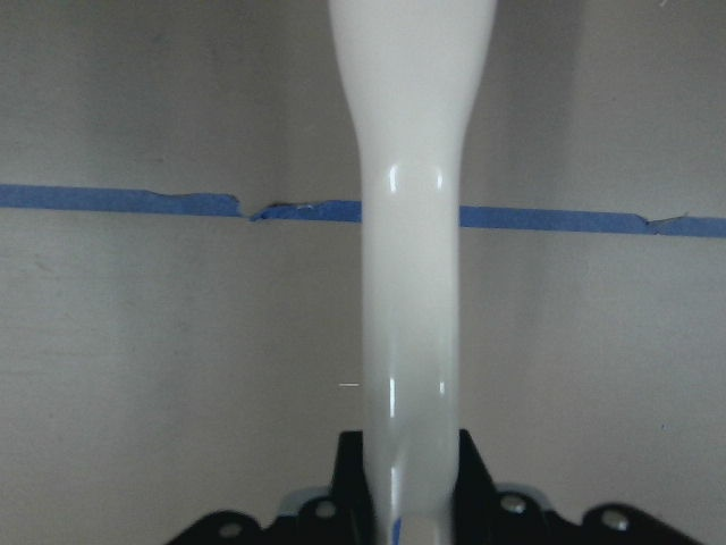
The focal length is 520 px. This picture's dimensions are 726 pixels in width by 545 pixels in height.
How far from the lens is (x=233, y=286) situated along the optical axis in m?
0.243

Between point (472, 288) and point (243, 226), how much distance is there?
0.368 feet

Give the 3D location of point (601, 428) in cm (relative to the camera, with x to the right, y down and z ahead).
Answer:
(12.9, 8.9, 29.2)

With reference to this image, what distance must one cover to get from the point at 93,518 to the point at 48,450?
0.047 m

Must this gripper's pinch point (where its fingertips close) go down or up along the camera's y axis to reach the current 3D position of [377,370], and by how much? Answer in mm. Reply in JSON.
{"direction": "up", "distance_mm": 36}

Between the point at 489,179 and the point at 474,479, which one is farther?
the point at 489,179

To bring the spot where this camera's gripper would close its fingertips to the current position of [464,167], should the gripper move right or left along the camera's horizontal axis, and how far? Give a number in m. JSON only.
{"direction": "right", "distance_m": 0.031}

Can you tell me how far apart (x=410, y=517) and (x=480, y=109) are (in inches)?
6.63

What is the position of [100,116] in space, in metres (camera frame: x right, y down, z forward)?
(-0.109, -0.062, 0.213)

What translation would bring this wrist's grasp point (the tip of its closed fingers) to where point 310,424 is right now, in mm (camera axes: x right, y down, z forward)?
(-42, 20, 112)

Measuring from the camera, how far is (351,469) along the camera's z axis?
0.434 feet

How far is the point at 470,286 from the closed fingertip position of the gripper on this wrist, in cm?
11.4

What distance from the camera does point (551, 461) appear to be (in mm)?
296

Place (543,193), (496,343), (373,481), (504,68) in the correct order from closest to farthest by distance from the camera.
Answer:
(373,481) < (504,68) < (543,193) < (496,343)

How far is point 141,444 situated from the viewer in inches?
10.46

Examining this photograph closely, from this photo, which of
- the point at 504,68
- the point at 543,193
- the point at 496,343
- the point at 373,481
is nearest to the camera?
the point at 373,481

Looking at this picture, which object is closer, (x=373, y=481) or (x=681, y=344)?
(x=373, y=481)

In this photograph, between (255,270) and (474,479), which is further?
(255,270)

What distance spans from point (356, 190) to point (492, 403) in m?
0.136

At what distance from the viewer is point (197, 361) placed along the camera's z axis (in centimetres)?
25.3

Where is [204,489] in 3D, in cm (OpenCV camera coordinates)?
(-8.8, 11.8, 27.9)

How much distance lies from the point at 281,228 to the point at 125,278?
7.4 centimetres

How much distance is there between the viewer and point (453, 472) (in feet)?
0.418

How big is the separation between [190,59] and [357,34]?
0.120m

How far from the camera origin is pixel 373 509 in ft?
0.407

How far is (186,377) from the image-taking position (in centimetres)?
25.6

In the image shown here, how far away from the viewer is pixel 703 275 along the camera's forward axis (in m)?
0.266
